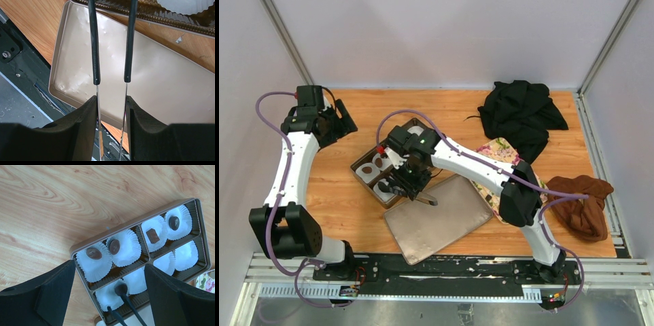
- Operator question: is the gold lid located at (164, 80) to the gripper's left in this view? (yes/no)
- no
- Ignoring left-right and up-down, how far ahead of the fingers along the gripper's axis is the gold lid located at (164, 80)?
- Approx. 7.4cm.
